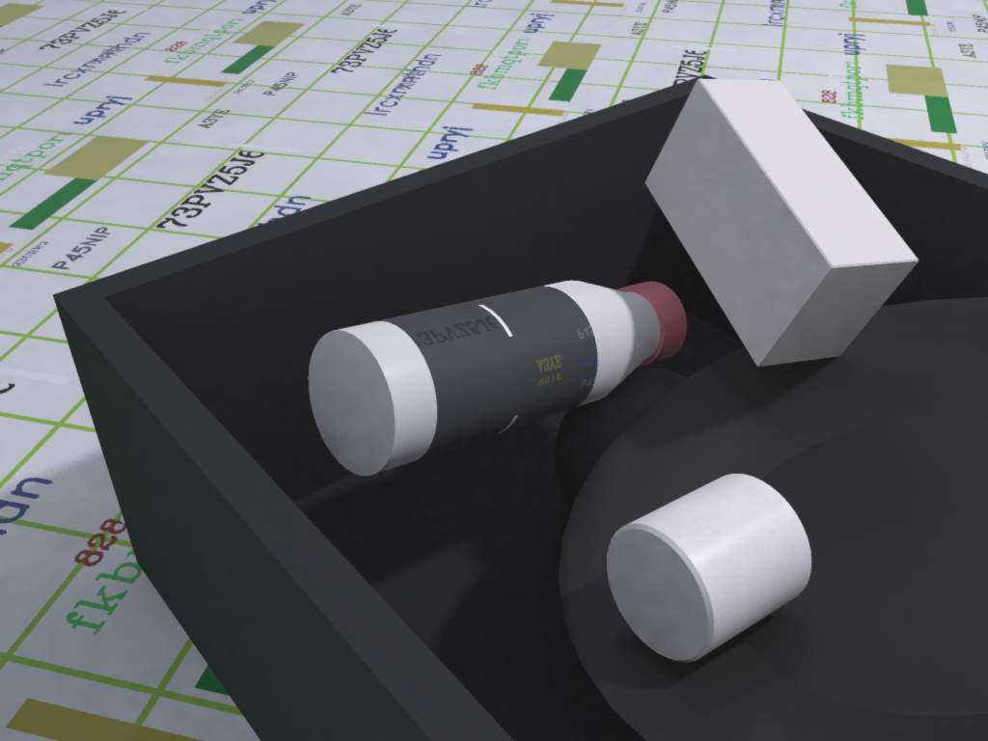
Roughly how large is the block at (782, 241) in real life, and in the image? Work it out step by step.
Actual size ~ 9.7 cm
Edges: (682, 111), (855, 335)
Size in the image = sqrt((855 - 682)**2 + (335 - 111)**2) = 283 px
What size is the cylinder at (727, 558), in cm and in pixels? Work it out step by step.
Actual size ~ 5.3 cm
Edges: (622, 612), (800, 522)
Size in the image = sqrt((800 - 622)**2 + (612 - 522)**2) = 199 px
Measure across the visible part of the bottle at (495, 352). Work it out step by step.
Actual size ~ 4.1 cm
Edges: (478, 299), (519, 425)
Size in the image = sqrt((519 - 478)**2 + (425 - 299)**2) = 133 px
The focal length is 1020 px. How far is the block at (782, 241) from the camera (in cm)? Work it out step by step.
Depth = focal length * actual size / size in the image = 1020 * 9.7 / 283 = 35.0 cm
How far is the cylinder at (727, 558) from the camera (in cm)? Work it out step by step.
Depth = focal length * actual size / size in the image = 1020 * 5.3 / 199 = 27.2 cm
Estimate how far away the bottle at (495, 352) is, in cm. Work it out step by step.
Depth = focal length * actual size / size in the image = 1020 * 4.1 / 133 = 31.4 cm
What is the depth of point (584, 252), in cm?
45.3
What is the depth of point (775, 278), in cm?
32.3
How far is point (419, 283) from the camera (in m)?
0.399
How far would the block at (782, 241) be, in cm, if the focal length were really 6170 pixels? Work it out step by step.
Depth = focal length * actual size / size in the image = 6170 * 9.7 / 283 = 211.5 cm
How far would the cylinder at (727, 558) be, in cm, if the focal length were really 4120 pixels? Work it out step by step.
Depth = focal length * actual size / size in the image = 4120 * 5.3 / 199 = 109.7 cm
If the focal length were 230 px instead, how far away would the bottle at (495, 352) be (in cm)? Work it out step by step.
Depth = focal length * actual size / size in the image = 230 * 4.1 / 133 = 7.1 cm
